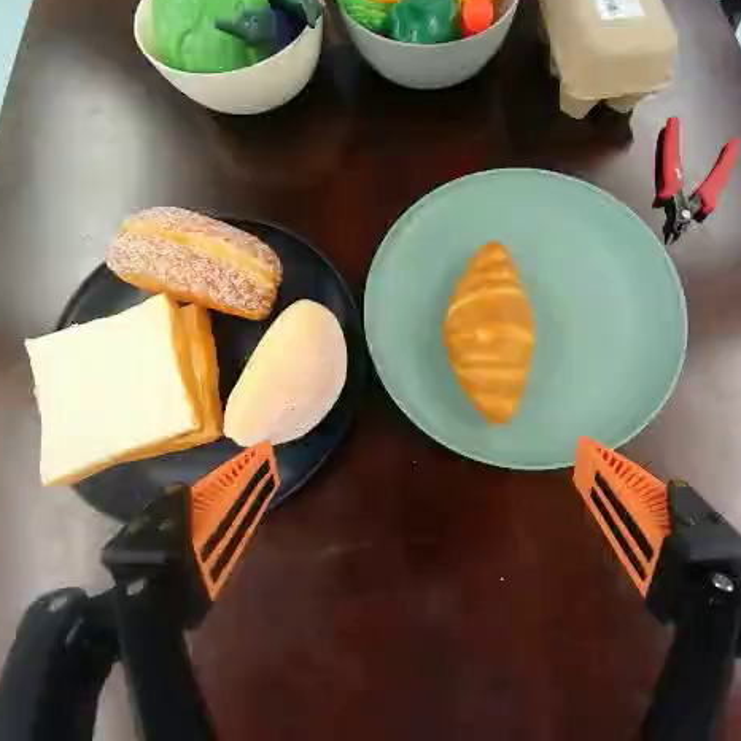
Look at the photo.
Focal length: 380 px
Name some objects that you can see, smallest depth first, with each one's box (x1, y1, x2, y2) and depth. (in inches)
sugar-coated bread roll: [224, 301, 347, 445], 10.2 in
white bread slice: [25, 294, 202, 485], 10.6 in
sugar-coated bread roll: [107, 207, 281, 320], 10.6 in
orange croissant: [444, 242, 534, 423], 10.7 in
black plate: [57, 218, 369, 522], 11.0 in
green plate: [364, 169, 687, 469], 12.6 in
red wire cutter: [655, 116, 741, 245], 13.3 in

